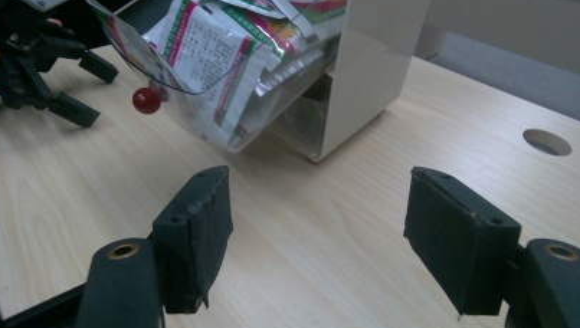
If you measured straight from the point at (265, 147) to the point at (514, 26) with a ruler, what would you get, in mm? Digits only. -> 1439
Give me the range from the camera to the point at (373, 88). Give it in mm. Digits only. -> 296
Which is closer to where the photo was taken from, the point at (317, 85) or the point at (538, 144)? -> point at (317, 85)
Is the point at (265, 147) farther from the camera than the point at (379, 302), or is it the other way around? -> point at (265, 147)
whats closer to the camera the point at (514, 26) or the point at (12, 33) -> point at (12, 33)
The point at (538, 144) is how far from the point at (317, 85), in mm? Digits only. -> 305
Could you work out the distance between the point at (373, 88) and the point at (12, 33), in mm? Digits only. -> 345
